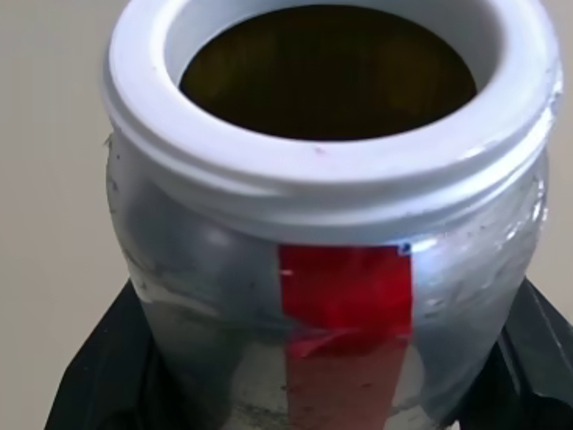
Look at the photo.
Operator: Of the point at (424, 301) and the point at (466, 405), which has the smaller depth?
Robot: the point at (424, 301)
Operator: What's the distance to the point at (472, 315) from the camera position (metres)?
Robot: roughly 0.069 m
Operator: What's the distance to the bottle at (348, 200) from the camera position (metres)?
Robot: roughly 0.055 m
Operator: Quick sanity check: the point at (435, 262) more than 0.04 m out from the camera?
Robot: yes
Operator: distance from the bottle at (348, 200) to the point at (472, 315) (metres)?
Robot: roughly 0.024 m
Operator: the point at (391, 153) further from lens than the point at (385, 36)
Robot: no
